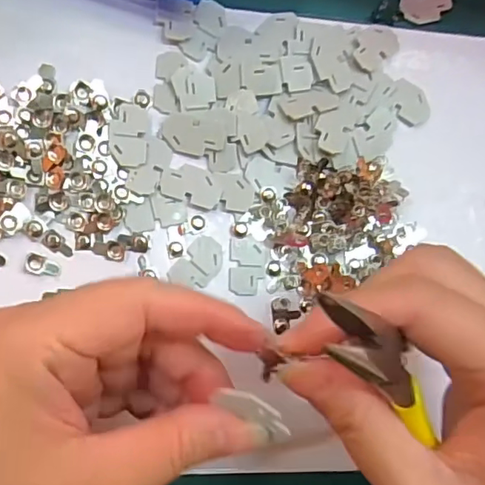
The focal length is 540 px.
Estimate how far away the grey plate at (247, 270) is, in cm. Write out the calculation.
Edge pixels: (249, 237), (246, 296)
Physical size ≈ 2.6 cm
Size in the image = √((249 − 246)² + (296 − 237)²) = 59 px
Depth = focal length × physical size ÷ size in the image = 540 × 2.6 ÷ 59 = 23.8 cm
